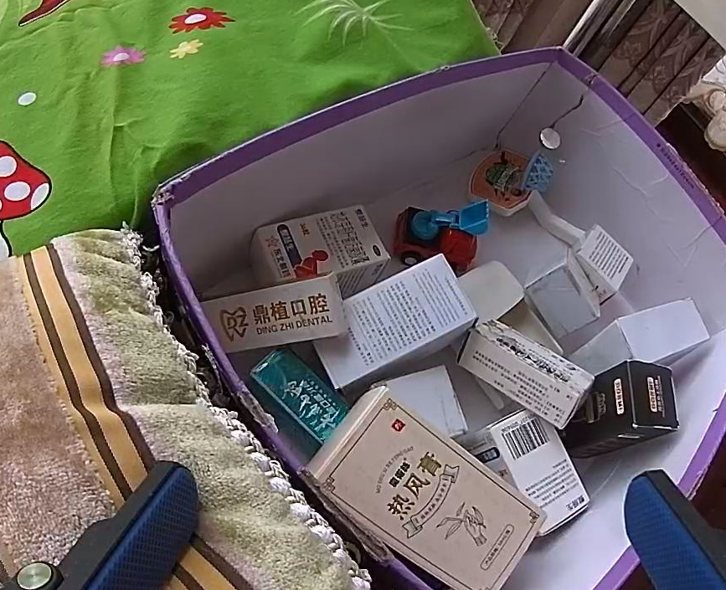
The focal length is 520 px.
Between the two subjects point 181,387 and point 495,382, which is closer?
point 181,387

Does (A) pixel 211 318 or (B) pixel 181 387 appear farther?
(A) pixel 211 318

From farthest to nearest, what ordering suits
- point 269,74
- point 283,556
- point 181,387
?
point 269,74 > point 181,387 > point 283,556

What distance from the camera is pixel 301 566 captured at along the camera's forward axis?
0.105 metres

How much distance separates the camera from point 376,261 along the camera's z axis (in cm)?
29.2

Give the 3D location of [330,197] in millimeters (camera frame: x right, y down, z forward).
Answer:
(-20, -59, 313)

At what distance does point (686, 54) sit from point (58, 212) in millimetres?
1438

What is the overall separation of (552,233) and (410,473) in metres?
0.261

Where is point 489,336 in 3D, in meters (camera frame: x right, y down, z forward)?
(0.070, 0.023, 0.279)

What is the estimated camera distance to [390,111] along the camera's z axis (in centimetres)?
27.1

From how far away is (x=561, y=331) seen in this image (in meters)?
0.323

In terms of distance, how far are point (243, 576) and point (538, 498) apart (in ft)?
0.669

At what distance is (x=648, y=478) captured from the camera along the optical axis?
0.302 feet

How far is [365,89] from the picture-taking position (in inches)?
10.20

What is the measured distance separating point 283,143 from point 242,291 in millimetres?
81

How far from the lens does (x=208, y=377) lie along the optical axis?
6.43 inches

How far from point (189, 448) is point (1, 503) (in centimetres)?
4.9

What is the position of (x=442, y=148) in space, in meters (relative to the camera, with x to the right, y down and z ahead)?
(0.056, -0.107, 0.362)

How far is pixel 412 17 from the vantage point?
0.302m

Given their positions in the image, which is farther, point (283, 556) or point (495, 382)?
point (495, 382)

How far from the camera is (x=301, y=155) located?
25.0 centimetres

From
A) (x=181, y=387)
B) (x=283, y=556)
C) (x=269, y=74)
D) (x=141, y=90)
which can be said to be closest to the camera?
(x=283, y=556)

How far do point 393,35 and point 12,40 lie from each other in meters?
0.234
